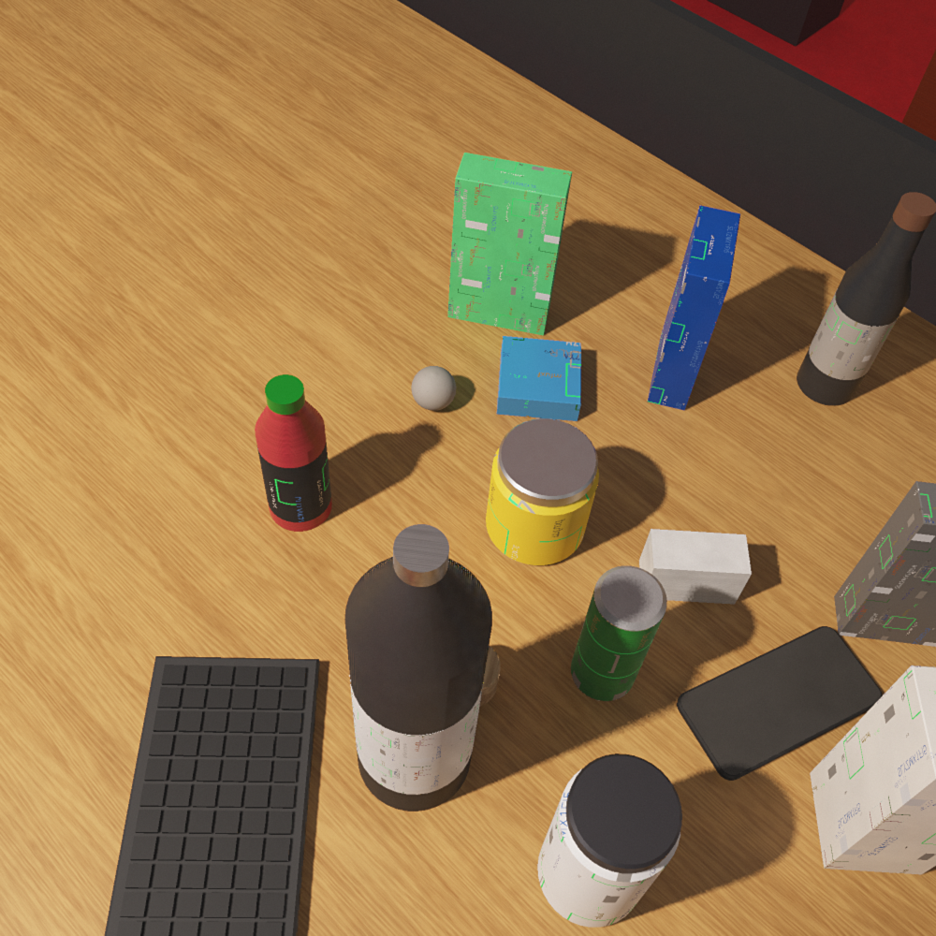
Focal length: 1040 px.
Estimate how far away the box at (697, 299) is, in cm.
98.9
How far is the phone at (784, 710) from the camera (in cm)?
81.7
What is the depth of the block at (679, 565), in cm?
87.0
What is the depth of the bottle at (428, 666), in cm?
63.0
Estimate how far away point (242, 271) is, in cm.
110.2
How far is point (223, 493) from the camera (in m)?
0.94
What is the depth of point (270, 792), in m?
0.77
